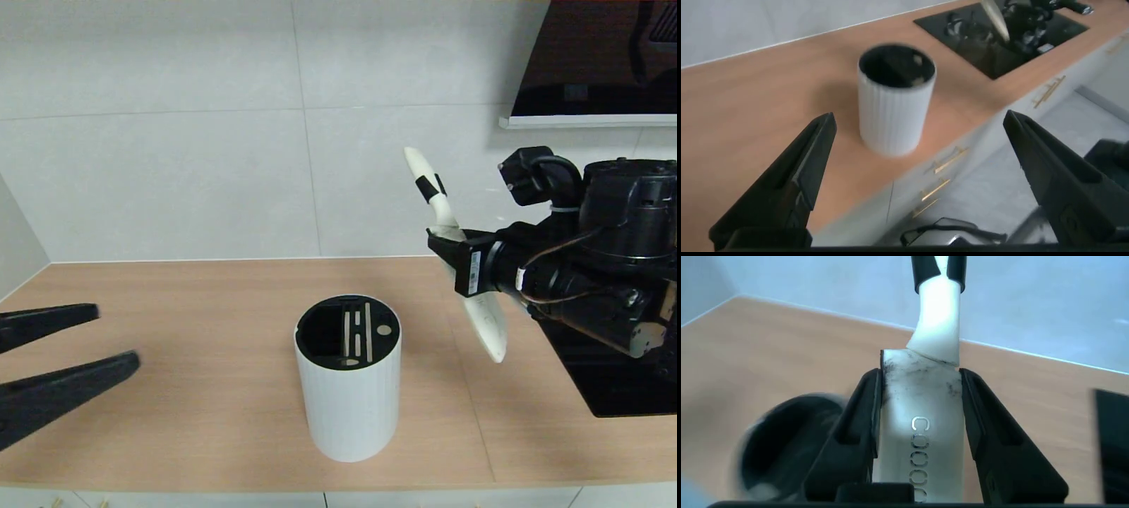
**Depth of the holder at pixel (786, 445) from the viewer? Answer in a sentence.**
The distance from the camera to the holder at pixel (786, 445) is 278 millimetres.

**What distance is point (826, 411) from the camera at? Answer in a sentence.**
The distance from the camera to point (826, 411) is 298 millimetres.

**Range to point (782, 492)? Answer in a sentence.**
The depth of point (782, 492) is 235 millimetres.

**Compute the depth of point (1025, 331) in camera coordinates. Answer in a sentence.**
In this image, the depth of point (1025, 331) is roughly 552 millimetres.

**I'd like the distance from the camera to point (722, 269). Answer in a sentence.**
Point (722, 269) sits 895 millimetres from the camera.

